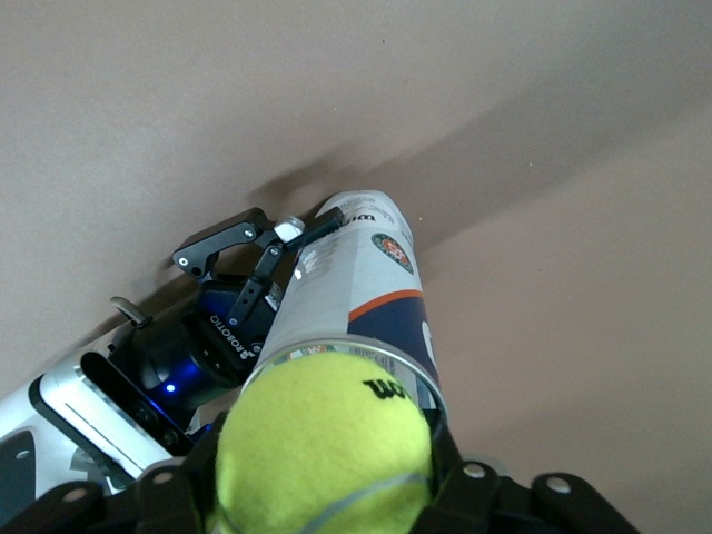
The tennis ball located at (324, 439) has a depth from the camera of 112 mm.
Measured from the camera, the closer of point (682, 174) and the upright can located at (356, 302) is the upright can located at (356, 302).
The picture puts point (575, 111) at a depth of 294 mm.
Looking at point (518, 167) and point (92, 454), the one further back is point (518, 167).
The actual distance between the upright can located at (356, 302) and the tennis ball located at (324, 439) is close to 69 mm.
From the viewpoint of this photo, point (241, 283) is 280 mm away.
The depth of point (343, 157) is 309 mm.
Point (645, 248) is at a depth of 345 mm.
